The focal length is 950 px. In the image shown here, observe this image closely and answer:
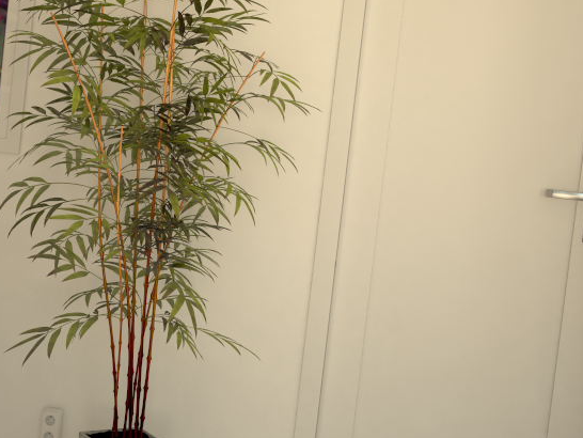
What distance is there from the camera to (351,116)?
9.56ft

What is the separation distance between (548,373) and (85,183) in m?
1.57

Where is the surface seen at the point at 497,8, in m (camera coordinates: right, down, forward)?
(0.63, -0.64, 2.89)

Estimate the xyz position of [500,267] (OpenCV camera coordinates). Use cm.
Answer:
(64, 15, 292)

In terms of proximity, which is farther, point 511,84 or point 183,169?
point 511,84

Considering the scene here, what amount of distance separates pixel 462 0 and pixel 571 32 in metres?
0.34

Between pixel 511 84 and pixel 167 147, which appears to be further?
pixel 511 84

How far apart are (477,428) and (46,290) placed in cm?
144

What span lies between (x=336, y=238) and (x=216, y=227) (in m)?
0.44

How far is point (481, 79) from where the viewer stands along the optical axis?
291 cm

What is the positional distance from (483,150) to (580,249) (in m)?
0.42

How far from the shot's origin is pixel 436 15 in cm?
292

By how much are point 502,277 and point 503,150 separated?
1.28 feet

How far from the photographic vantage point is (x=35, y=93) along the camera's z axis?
9.95ft

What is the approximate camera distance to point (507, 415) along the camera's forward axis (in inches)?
116

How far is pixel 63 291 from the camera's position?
3.05 m

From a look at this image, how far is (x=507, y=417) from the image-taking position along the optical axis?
2940mm

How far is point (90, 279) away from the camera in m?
3.04

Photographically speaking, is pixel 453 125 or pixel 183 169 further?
pixel 453 125

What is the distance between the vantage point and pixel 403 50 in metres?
2.93

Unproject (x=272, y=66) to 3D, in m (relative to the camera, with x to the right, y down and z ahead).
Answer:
(-0.06, -0.47, 2.94)
